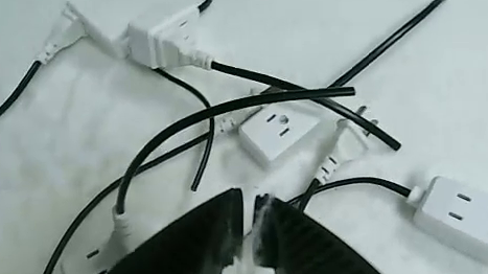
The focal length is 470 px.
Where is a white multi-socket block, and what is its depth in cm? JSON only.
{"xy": [464, 217], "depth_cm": 23.9}
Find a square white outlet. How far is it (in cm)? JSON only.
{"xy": [275, 133], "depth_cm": 26.4}
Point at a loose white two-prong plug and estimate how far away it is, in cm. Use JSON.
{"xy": [351, 136], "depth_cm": 26.3}
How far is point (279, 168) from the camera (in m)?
0.277
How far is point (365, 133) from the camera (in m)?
0.270
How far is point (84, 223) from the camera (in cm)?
27.6
